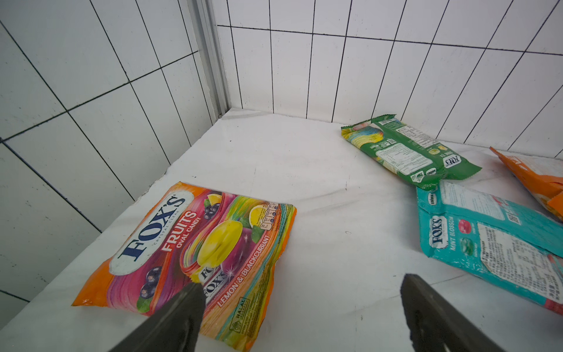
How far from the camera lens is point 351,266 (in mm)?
197

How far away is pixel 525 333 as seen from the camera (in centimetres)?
16.5

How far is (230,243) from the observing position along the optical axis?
0.611ft

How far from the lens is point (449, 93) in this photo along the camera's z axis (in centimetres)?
33.5

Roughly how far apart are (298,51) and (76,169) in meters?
0.359

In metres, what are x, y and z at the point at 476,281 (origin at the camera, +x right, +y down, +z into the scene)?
(0.183, 0.097, 0.196)

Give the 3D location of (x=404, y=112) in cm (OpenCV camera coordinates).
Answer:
(21.2, -11.4, 37.1)

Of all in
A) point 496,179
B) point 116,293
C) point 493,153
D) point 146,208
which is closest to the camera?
point 116,293

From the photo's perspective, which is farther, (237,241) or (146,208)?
(146,208)

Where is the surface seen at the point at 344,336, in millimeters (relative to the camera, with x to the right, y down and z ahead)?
(42, 120, 159)

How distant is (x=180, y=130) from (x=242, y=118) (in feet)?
0.383

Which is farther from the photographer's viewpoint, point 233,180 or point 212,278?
point 233,180

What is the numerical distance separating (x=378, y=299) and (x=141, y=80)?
39.2 cm

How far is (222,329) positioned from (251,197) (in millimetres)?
138

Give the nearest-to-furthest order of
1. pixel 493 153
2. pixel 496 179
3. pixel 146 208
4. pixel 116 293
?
pixel 116 293
pixel 146 208
pixel 496 179
pixel 493 153

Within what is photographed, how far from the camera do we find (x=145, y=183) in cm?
30.4

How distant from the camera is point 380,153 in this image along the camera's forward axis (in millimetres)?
293

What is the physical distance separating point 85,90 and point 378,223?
0.367 m

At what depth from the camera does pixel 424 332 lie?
3.05 inches

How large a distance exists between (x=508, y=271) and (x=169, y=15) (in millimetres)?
524

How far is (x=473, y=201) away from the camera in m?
0.239

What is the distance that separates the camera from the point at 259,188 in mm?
265

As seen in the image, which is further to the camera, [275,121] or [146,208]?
[275,121]
